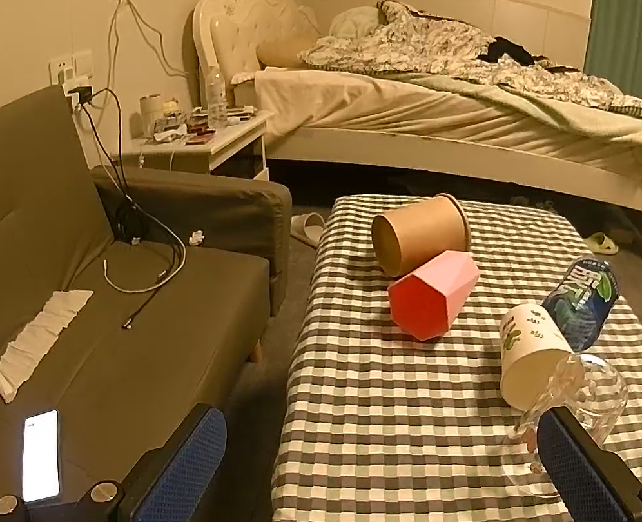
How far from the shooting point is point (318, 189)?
1875 mm

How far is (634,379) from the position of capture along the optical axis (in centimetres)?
29.5

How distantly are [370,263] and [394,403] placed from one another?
7.97 inches

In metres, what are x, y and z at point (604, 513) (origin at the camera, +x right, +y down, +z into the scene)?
(0.058, 0.052, 0.054)

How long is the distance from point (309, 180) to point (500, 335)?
1612 millimetres

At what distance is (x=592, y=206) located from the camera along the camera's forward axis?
1.635 meters

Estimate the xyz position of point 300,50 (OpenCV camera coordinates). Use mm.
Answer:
(-123, -948, 1610)

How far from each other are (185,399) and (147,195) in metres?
0.561

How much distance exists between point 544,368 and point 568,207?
1.697 metres

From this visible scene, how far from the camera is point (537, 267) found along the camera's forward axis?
0.466 m

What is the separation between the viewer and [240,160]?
1.419m

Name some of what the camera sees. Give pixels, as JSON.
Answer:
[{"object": "grey sofa", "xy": [8, 268]}, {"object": "lit phone", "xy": [42, 453]}, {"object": "glass", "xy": [581, 404]}]

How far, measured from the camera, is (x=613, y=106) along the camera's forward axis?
1.170 m

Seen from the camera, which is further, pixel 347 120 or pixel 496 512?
pixel 347 120

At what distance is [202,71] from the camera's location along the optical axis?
1.394 metres

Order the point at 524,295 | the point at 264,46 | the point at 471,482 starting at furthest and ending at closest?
1. the point at 264,46
2. the point at 524,295
3. the point at 471,482

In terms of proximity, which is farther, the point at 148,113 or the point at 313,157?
the point at 313,157

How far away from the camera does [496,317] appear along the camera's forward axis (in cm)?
38.9
